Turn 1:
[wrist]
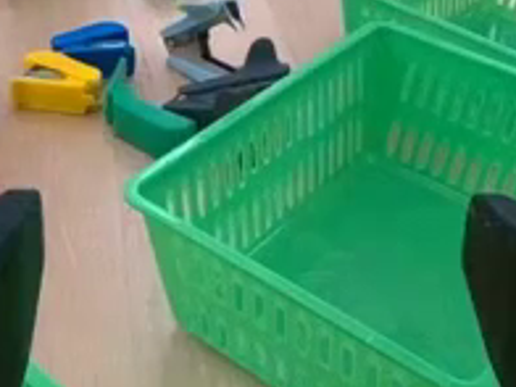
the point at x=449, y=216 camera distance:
342 mm
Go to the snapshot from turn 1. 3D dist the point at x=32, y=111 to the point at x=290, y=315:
189 mm
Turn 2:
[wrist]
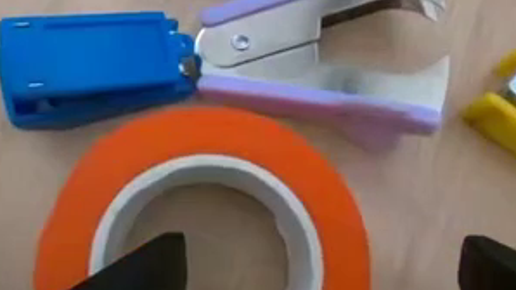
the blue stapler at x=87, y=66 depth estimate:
110 mm
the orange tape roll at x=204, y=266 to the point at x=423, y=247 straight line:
51 mm
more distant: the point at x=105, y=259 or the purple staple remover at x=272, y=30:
the purple staple remover at x=272, y=30
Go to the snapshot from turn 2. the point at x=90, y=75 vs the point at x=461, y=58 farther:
the point at x=461, y=58
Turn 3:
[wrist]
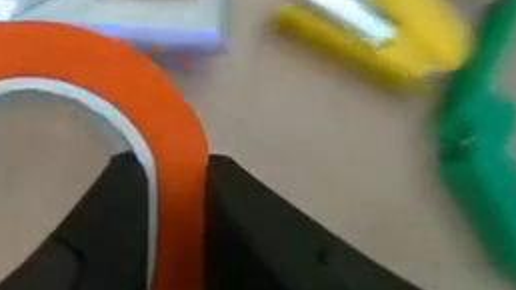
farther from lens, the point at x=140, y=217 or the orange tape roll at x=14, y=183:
the orange tape roll at x=14, y=183
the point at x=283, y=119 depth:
156 mm
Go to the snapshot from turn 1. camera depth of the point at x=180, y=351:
278 mm
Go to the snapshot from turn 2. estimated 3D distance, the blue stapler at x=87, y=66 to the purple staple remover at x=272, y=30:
41 mm
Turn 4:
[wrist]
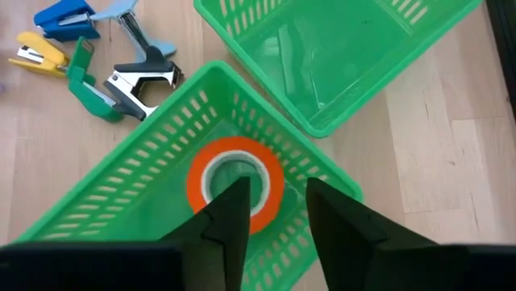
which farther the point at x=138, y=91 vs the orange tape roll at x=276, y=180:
the point at x=138, y=91
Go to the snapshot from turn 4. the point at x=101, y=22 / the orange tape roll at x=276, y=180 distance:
188 mm
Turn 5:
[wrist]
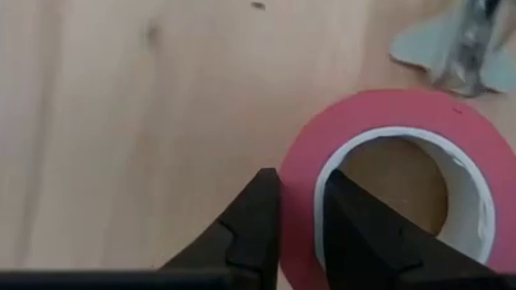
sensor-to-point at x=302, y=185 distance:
102 mm
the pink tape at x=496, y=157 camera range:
103 mm
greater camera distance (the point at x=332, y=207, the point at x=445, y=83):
the point at x=445, y=83
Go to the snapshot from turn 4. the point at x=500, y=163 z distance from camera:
198 mm
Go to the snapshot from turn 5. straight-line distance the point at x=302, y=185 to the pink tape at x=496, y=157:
50 mm
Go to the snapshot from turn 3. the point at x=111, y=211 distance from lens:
82 mm
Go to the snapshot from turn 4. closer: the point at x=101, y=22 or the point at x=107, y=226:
the point at x=107, y=226
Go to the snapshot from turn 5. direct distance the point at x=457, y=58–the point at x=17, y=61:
135 mm
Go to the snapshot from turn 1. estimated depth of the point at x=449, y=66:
338 mm
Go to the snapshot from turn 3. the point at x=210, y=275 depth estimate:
96 mm
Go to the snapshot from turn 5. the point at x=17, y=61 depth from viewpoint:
132 mm
